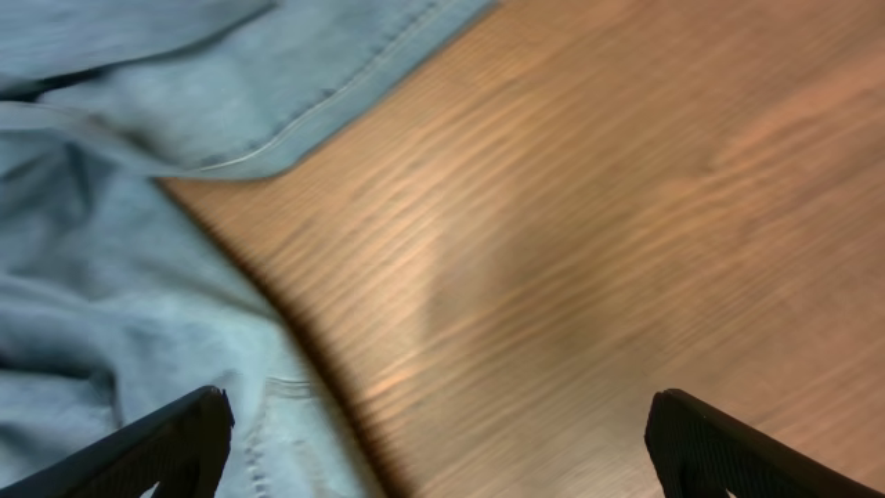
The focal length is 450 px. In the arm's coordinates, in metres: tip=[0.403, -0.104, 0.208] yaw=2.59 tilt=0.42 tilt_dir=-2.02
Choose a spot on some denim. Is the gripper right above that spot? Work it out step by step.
Denim: at (223, 82)
Spot straight below the gripper: (455, 295)
Offset right in the picture ≈ -0.169 m
Offset up in the picture ≈ 0.153 m
Picture right, in the arm's axes = (cos(yaw), sin(yaw)) = (cos(2.59), sin(2.59)) = (-0.852, 0.524)
Picture up, in the arm's axes = (-sin(yaw), cos(yaw)) = (-0.524, -0.852)
Move = offset right × picture right + offset up × picture up = -0.169 × (-0.852, 0.524) + 0.153 × (-0.524, -0.852) = (0.064, -0.219) m
Target = tip + move = (0.403, -0.104) + (0.064, -0.219) = (0.467, -0.323) m
Distance to move = √(0.064² + (-0.219)²) = 0.228 m
Lined up (within 0.02 m)? 0.228 ≥ 0.02, so no
